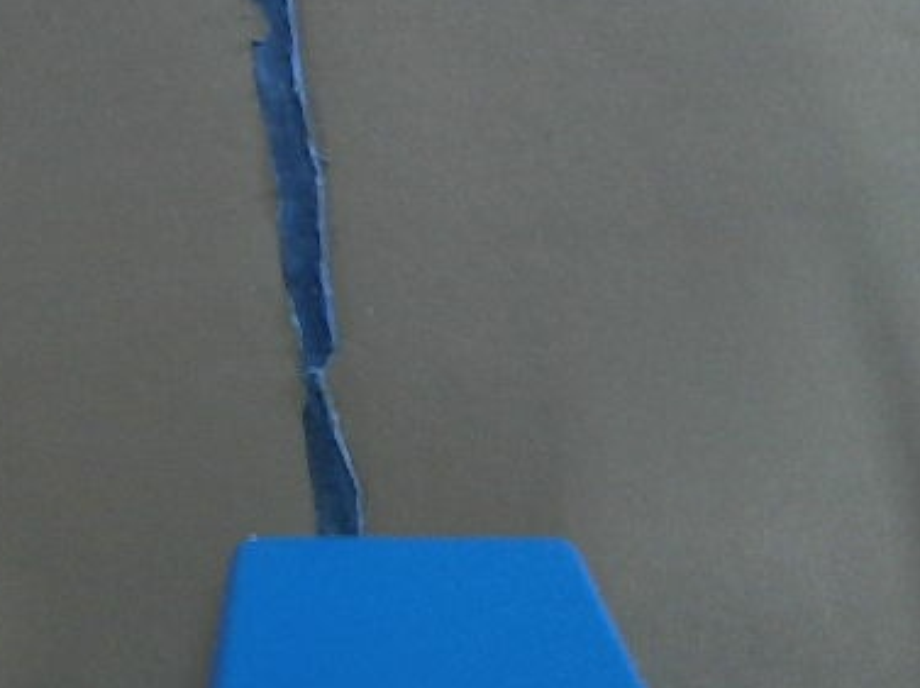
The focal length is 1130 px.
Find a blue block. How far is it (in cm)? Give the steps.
Location: (381, 662)
Edges: (218, 663), (630, 663)
Size in pixels = 630 - 218 = 412 px
True size ≈ 4.4 cm
Distance from the camera = focal length · true size / size in pixels = 1130 · 4.4 / 412 = 12.1 cm
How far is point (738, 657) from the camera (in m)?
0.187
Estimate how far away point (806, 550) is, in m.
0.185
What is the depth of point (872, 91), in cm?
18.2
